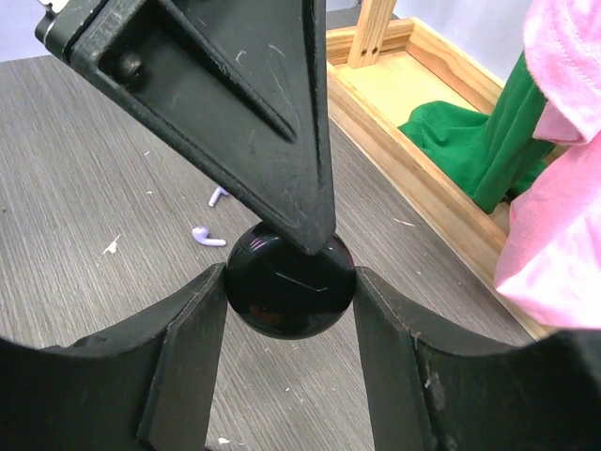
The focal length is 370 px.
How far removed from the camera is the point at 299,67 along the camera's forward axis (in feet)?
0.33

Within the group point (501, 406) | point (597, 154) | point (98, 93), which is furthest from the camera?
point (98, 93)

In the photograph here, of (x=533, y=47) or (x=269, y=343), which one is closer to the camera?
(x=533, y=47)

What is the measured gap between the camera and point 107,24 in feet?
0.24

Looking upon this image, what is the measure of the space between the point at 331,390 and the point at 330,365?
19mm

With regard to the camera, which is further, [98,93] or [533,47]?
[98,93]

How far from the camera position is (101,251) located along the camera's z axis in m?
0.33

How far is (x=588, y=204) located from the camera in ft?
0.70

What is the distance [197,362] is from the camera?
0.343 feet

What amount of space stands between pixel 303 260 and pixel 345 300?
0.072 ft

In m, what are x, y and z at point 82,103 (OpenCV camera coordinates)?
(-0.250, -0.148, 0.429)

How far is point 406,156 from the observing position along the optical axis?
0.40 m

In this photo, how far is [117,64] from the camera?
3.13 inches

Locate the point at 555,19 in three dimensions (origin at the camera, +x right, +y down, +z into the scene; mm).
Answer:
(112, -91, 158)

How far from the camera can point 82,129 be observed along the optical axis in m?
0.41

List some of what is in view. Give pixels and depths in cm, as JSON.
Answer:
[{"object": "glossy black round charging case", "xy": [289, 282], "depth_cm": 12.9}]

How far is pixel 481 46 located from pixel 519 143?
1.386 ft

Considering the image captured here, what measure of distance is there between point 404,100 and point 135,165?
37.3 cm
